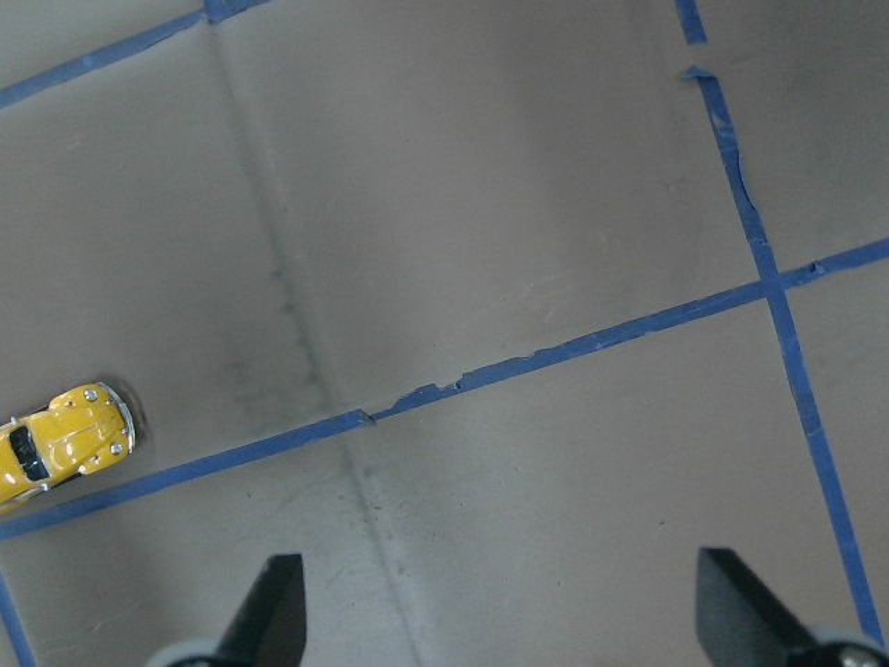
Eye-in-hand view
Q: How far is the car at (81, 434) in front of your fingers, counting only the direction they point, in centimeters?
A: 19.0
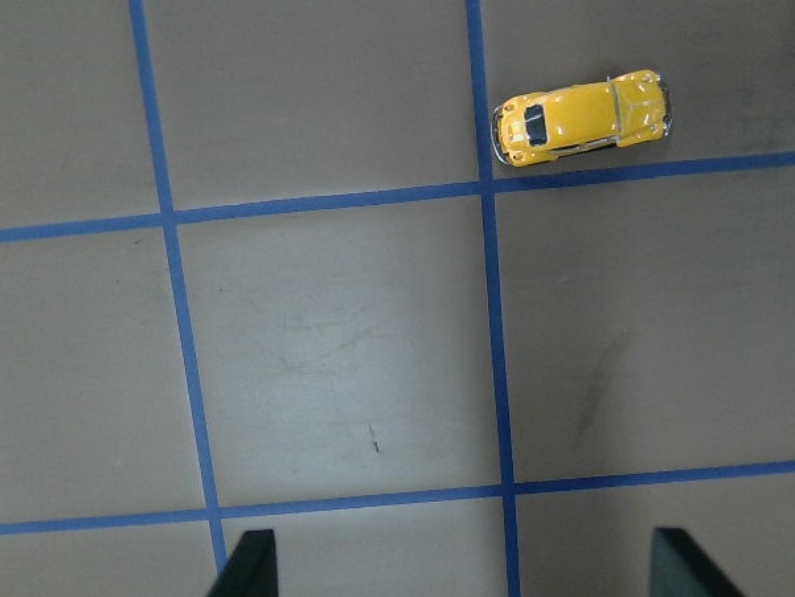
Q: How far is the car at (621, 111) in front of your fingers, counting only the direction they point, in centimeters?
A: 27.2
